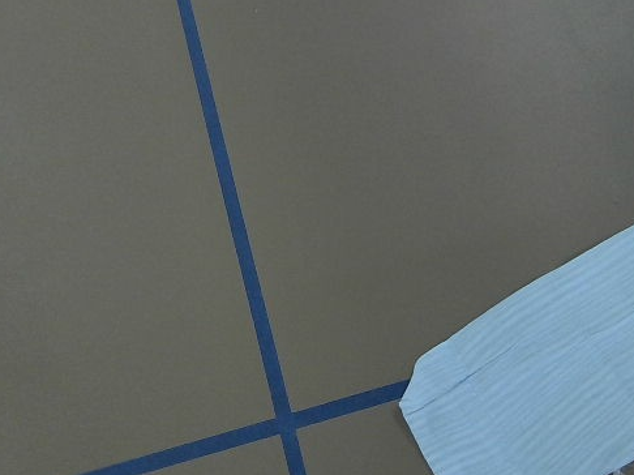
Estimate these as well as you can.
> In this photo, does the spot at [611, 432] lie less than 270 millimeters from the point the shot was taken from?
no
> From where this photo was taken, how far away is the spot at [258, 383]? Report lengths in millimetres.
Depth: 391 millimeters.
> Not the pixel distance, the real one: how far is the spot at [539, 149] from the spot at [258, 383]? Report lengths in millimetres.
The distance is about 251 millimeters.
